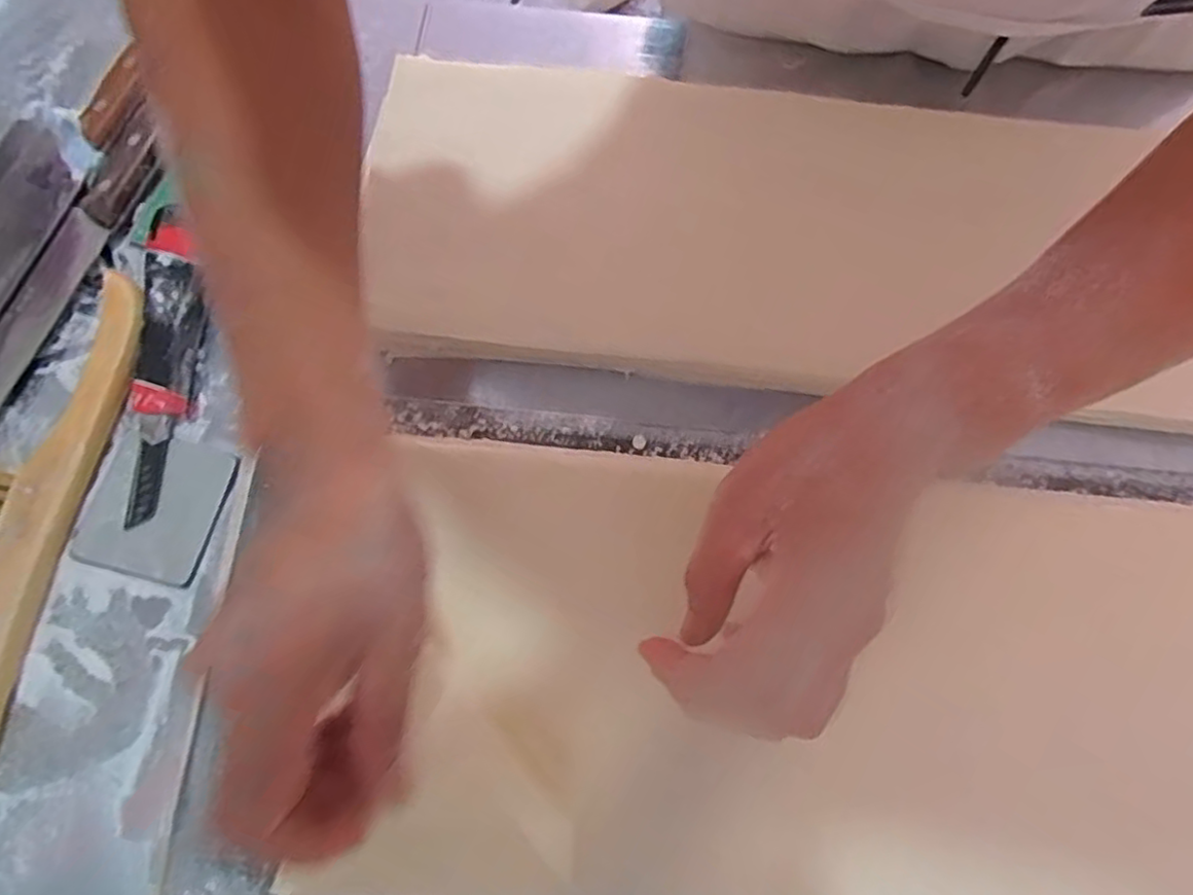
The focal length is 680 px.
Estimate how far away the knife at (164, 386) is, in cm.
42.8
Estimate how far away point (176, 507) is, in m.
0.41
